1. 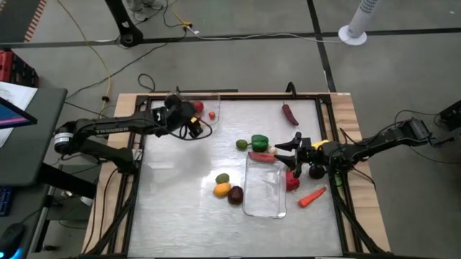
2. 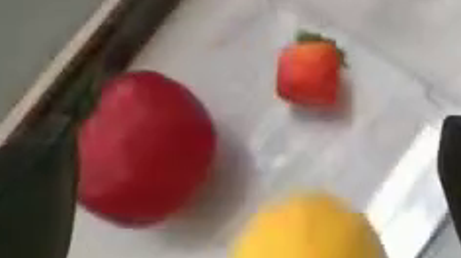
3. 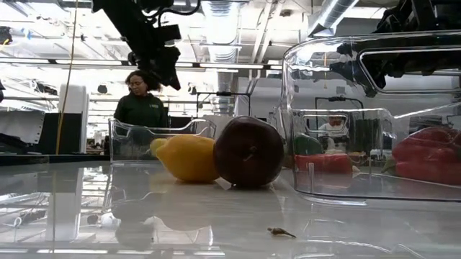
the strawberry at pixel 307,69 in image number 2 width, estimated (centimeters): 3.3
